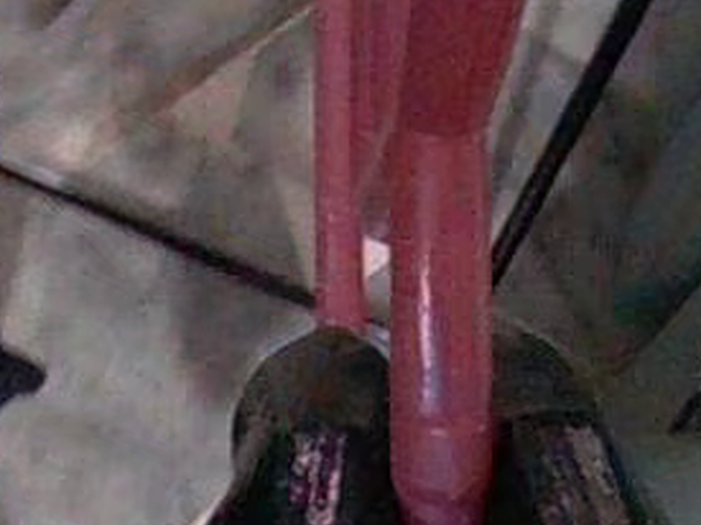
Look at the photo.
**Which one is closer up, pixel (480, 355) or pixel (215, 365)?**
Pixel (480, 355).

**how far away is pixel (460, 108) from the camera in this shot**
~6.6 cm.

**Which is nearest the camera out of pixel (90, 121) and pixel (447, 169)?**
Pixel (447, 169).

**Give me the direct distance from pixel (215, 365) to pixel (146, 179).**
~19.2 cm.

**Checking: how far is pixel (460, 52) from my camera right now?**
~6.3 cm.

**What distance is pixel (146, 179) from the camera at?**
~91.4 cm.

